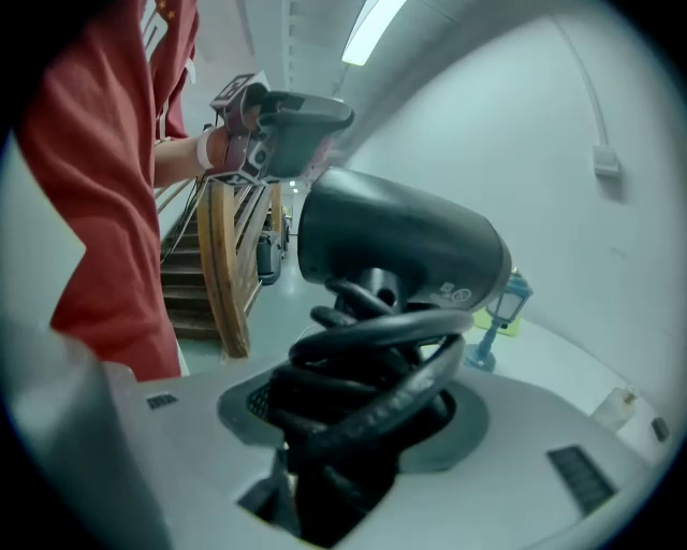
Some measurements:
Question: What is the distance between the camera and the surface at x=436, y=187 (cm)? Just the number.
Answer: 87.5

Question: What is the distance between the camera and the surface at x=446, y=177 (cm)? Just the number.
Answer: 78.9

Question: What is the distance between the camera and the surface at x=214, y=365 (cm)? Just the number.
Answer: 81.9

Question: What is the distance between the camera and the surface at x=218, y=188 (cm)? Just the number.
Answer: 61.9

Question: What is the distance between the camera and the surface at x=261, y=327 (cm)? Just the number.
Answer: 127.0

Question: What is the distance between the camera and the surface at x=272, y=332 (cm)? Just the number.
Answer: 123.8

Question: The surface at x=274, y=232 — depth (cm)? Just the number.
Answer: 208.0

